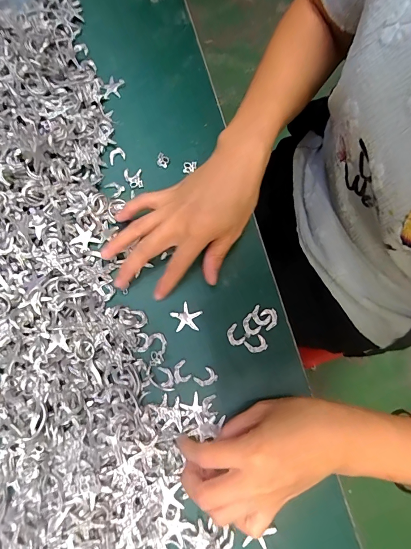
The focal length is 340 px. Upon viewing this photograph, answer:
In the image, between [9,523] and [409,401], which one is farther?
[409,401]

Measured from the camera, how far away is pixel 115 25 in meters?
0.415

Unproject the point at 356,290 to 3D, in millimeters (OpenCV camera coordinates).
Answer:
(181, 20, 409)

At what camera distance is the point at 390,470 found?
25.6cm

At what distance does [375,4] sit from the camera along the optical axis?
0.729ft

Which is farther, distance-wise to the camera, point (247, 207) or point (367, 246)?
point (367, 246)

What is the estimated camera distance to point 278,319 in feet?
1.062

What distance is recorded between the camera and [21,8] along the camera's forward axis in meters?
0.392

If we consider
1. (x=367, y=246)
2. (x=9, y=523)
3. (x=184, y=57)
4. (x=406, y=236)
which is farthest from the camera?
(x=184, y=57)

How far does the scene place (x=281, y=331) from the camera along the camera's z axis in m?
0.322

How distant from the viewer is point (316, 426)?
0.805 ft

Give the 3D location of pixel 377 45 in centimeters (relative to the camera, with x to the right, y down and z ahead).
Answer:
(11.1, -14.8, 22.1)

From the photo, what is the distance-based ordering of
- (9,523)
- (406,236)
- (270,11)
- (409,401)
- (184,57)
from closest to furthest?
(406,236)
(9,523)
(184,57)
(409,401)
(270,11)

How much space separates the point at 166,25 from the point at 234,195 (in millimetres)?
274

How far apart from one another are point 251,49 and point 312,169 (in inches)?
42.07

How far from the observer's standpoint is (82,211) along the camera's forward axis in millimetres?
335

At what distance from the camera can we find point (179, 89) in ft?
1.282

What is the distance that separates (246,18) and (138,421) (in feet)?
5.026

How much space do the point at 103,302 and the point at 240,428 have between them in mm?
167

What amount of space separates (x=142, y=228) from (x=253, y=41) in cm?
128.7

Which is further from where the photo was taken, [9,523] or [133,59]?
[133,59]

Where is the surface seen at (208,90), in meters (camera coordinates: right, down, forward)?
(0.004, -0.206, 0.385)

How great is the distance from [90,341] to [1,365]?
0.269 feet
